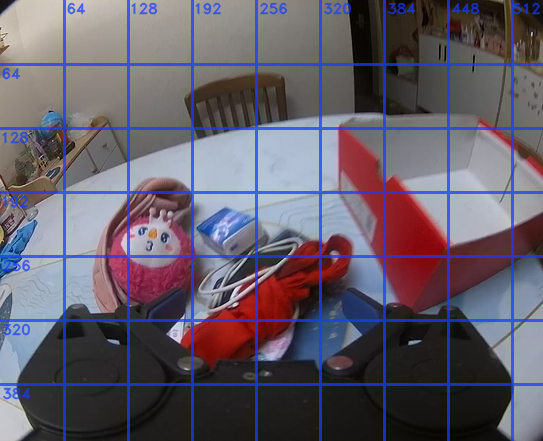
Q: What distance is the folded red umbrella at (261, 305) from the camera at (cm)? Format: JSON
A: {"result_cm": 18.0}
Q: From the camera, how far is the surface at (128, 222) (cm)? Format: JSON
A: {"result_cm": 24.7}
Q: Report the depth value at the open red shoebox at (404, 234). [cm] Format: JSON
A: {"result_cm": 19.1}
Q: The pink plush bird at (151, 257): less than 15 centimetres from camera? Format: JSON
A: {"result": false}
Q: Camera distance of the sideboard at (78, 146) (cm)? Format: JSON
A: {"result_cm": 78.0}
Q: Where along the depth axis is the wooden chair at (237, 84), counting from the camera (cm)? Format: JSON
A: {"result_cm": 96.9}
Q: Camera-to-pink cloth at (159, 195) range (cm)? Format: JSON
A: {"result_cm": 29.8}
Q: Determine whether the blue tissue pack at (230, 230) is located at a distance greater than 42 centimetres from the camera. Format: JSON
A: {"result": false}
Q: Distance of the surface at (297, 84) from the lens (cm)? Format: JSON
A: {"result_cm": 109.4}
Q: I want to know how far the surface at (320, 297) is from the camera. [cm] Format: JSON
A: {"result_cm": 24.3}
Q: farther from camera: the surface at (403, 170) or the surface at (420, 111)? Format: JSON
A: {"result": "surface at (420, 111)"}
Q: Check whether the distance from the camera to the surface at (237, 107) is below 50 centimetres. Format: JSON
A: {"result": false}
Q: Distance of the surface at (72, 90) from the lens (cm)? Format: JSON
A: {"result_cm": 80.9}
